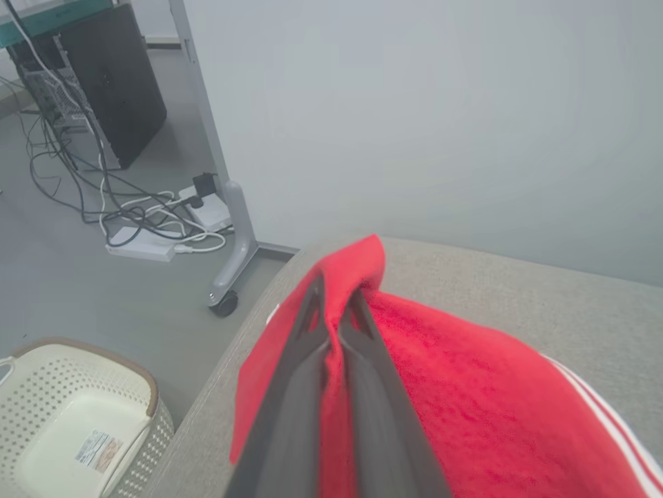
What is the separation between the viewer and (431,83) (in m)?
0.487

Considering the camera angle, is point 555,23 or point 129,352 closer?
point 555,23

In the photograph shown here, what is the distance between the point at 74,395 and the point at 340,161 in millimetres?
673

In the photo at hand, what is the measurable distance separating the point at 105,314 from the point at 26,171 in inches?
37.67

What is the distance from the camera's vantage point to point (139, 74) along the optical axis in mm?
1439

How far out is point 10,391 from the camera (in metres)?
0.553

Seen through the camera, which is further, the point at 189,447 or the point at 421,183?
the point at 421,183

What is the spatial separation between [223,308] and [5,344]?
0.505 m

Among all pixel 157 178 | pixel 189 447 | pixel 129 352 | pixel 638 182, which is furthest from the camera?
pixel 157 178

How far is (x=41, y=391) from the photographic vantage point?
0.595 m

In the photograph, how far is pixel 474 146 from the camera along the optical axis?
52.5 centimetres

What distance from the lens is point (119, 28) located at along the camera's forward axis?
129.9 centimetres

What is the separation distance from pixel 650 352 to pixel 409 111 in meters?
0.418

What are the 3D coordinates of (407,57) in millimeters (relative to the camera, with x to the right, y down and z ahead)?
(105, -265, 477)

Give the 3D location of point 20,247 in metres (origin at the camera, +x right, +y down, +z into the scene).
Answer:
(-0.916, -0.004, 0.993)

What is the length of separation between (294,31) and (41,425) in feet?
2.629

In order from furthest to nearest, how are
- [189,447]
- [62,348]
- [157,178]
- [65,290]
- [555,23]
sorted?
[157,178] → [65,290] → [62,348] → [555,23] → [189,447]

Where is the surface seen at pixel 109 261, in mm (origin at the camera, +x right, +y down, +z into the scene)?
(-607, 35, 934)

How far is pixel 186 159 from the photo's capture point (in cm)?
136.5

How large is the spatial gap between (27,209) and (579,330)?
1.517 m

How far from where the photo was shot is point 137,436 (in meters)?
0.442

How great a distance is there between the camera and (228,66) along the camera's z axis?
56.1cm

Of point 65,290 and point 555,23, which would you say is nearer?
point 555,23
